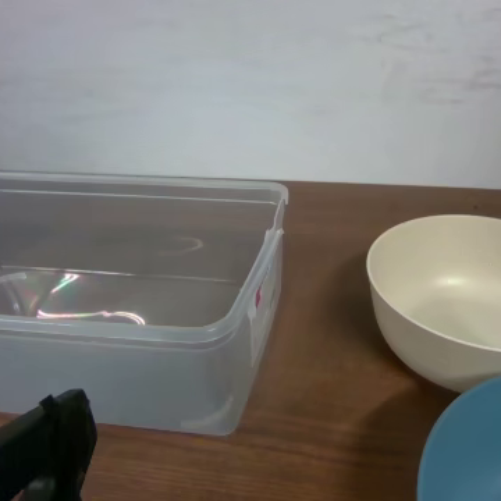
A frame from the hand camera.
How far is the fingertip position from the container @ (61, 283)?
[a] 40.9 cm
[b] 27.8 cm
a
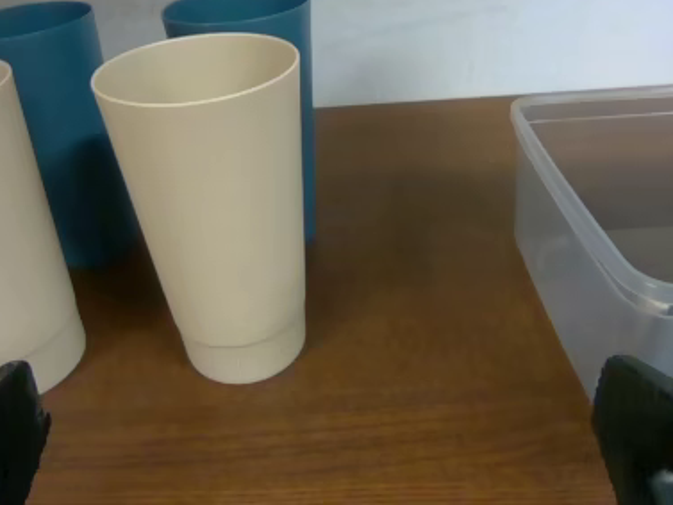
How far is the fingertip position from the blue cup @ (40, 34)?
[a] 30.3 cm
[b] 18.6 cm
a
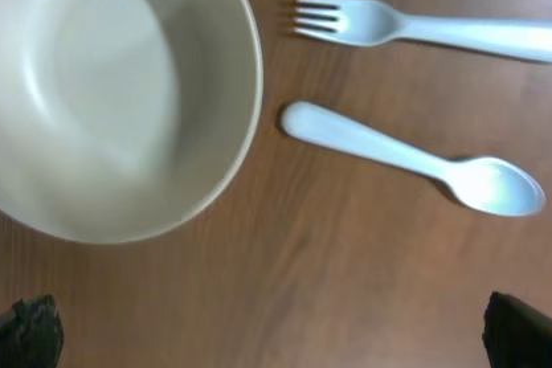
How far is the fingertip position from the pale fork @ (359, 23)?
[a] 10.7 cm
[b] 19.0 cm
b
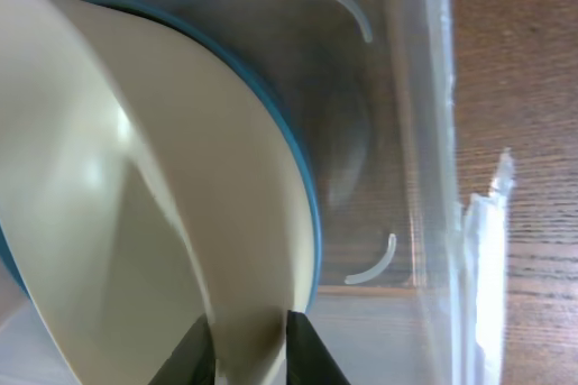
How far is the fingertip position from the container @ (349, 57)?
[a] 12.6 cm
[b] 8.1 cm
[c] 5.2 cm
a
